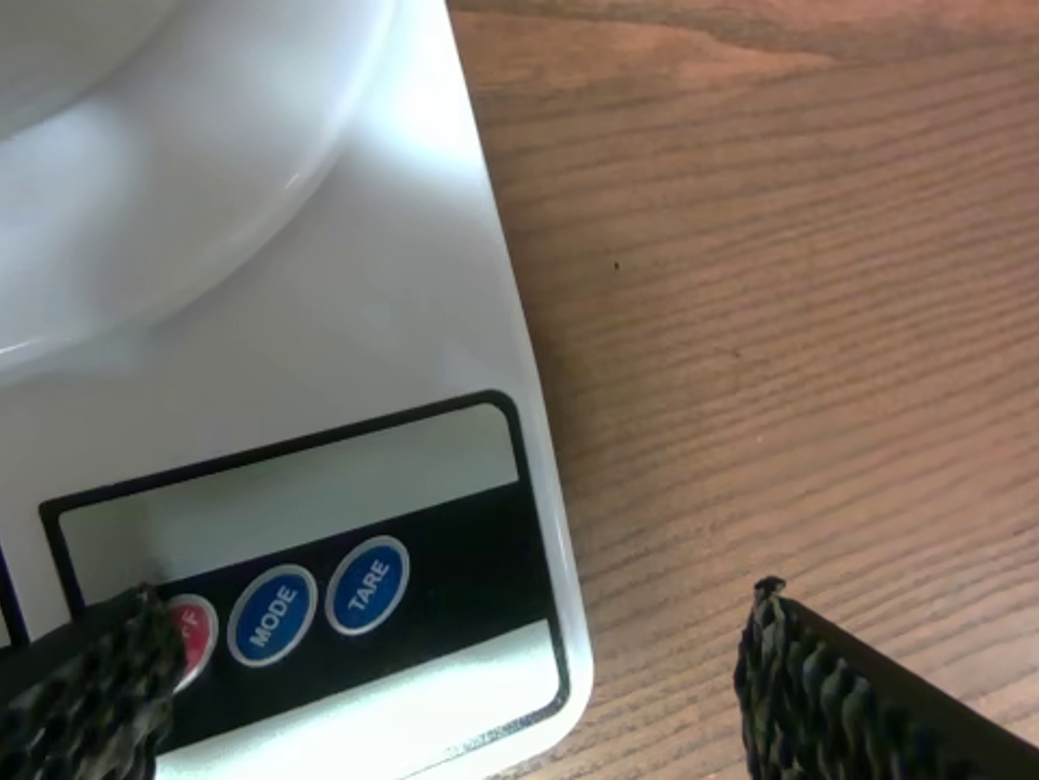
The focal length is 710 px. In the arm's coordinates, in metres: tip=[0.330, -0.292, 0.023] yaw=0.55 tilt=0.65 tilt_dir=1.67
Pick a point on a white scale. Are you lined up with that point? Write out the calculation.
White scale: at (481, 698)
Going straight down, the gripper lands at: (430, 619)
Gap right in the image ≈ 0.010 m
Gap up in the image ≈ -0.013 m
Image right, in the arm's axes = (cos(yaw), sin(yaw)) = (cos(0.55), sin(0.55)) = (0.853, 0.523)
Image up, in the arm's axes = (-sin(yaw), cos(yaw)) = (-0.523, 0.853)
Move = gap right * image right + gap up * image up = 0.010 * (0.853, 0.523) + (-0.013) * (-0.523, 0.853) = (0.015, -0.006) m
New position = tip + move = (0.330, -0.292) + (0.015, -0.006) = (0.345, -0.298) m
Distance to move = sqrt(0.015^2 + (-0.006)^2) = 0.016 m
Lined up (within 0.02 m)? 0.016 < 0.02, so yes
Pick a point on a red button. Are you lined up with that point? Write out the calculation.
Red button: at (191, 629)
Going straight down, the gripper lands at: (430, 619)
Gap right in the image ≈ -0.034 m
Gap up in the image ≈ 0.001 m
Image right, in the arm's axes = (cos(yaw), sin(yaw)) = (cos(0.55), sin(0.55)) = (0.853, 0.523)
Image up, in the arm's axes = (-sin(yaw), cos(yaw)) = (-0.523, 0.853)
Move = gap right * image right + gap up * image up = -0.034 * (0.853, 0.523) + 0.001 * (-0.523, 0.853) = (-0.030, -0.017) m
New position = tip + move = (0.330, -0.292) + (-0.030, -0.017) = (0.300, -0.309) m
Distance to move = sqrt((-0.030)^2 + (-0.017)^2) = 0.034 m
Lined up (within 0.02 m)? 0.034 >= 0.02, so no
